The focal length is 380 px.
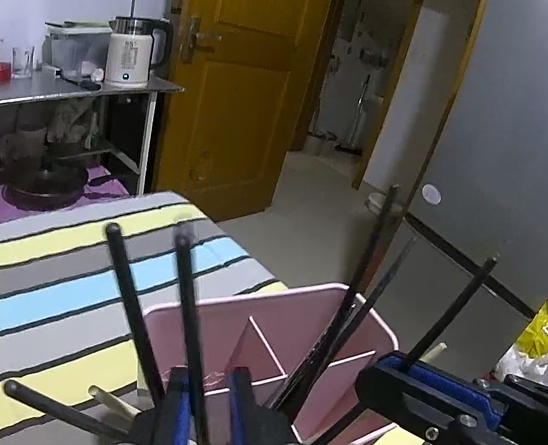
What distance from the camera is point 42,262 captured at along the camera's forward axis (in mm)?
373

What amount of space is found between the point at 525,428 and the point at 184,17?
144.0 centimetres

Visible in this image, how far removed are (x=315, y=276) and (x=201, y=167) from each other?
72.9cm

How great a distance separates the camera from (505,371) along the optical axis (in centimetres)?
100.1

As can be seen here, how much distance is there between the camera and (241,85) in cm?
159.2

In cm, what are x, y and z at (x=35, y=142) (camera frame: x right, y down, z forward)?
(-86.5, -33.0, 120.8)

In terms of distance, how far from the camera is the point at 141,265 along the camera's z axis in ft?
1.39

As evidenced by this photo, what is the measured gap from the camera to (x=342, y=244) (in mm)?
2173

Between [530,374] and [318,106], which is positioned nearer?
[530,374]

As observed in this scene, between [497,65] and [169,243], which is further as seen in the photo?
[497,65]

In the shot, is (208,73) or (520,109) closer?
(520,109)

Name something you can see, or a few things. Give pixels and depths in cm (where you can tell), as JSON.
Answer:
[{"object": "steel shelf", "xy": [0, 100], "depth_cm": 81.3}, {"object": "pink divided utensil holder", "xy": [335, 292]}, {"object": "kettle", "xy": [134, 50], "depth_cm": 105.2}, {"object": "open wooden door", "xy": [256, 32], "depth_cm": 148.4}, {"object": "grey fridge", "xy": [530, 144]}, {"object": "blurred black chopstick", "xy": [188, 305]}]

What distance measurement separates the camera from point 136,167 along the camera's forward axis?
136.5cm

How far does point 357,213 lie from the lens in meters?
2.66

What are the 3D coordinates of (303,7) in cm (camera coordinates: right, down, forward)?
(17.3, -101.2, 159.5)

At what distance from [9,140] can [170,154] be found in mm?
644

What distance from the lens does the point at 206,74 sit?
4.653 ft

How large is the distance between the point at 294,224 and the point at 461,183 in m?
1.32
